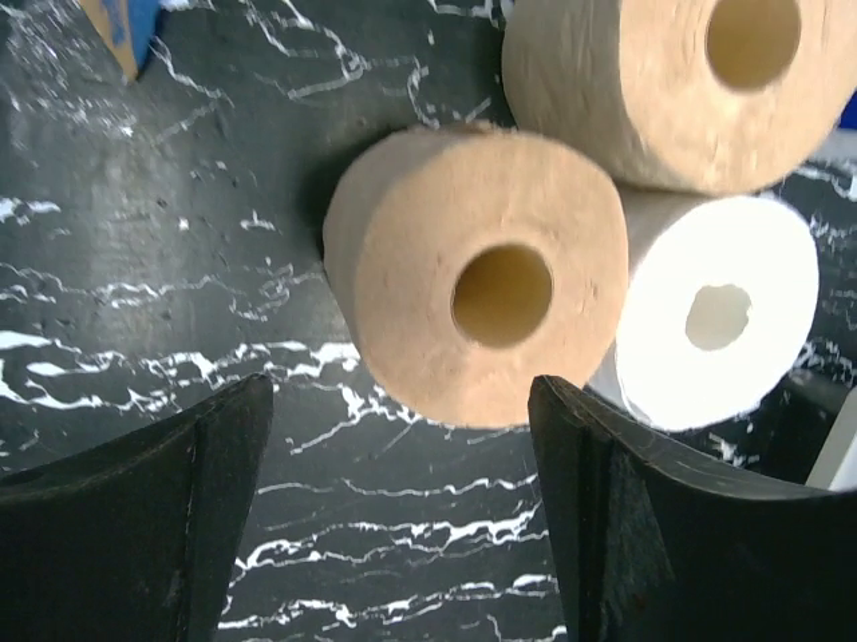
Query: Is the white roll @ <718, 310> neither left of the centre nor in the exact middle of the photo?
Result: yes
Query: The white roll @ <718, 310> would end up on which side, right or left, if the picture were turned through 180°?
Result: left
